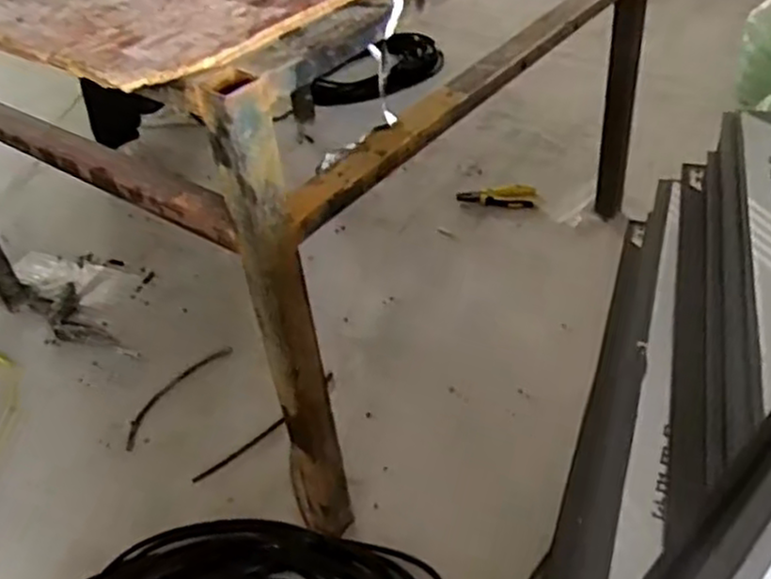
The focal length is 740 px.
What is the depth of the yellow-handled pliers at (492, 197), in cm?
175.1
